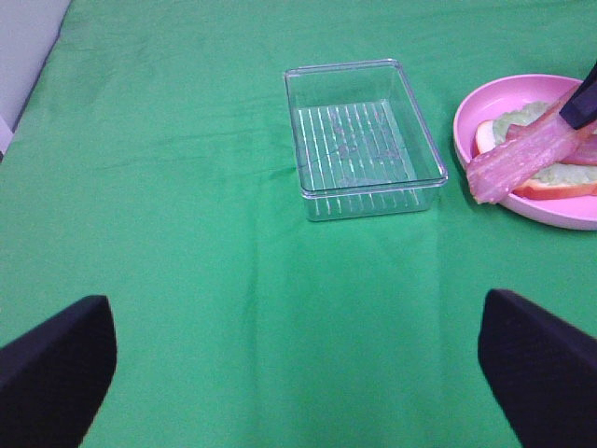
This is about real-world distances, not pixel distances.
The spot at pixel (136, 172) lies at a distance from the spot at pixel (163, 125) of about 7.6 centimetres.
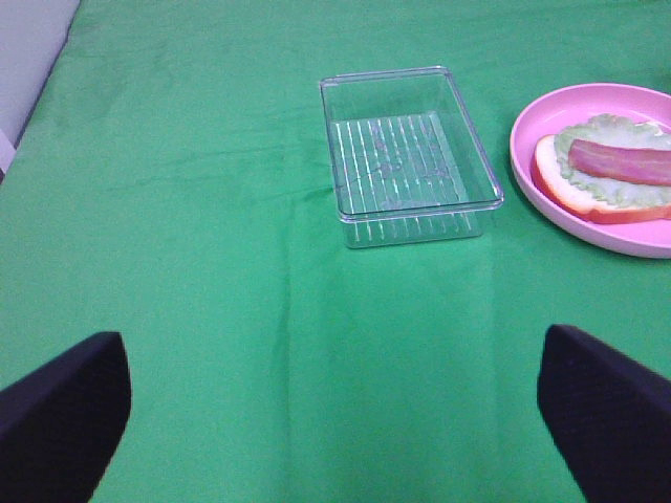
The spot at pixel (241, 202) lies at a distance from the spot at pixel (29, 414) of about 40.4 centimetres.
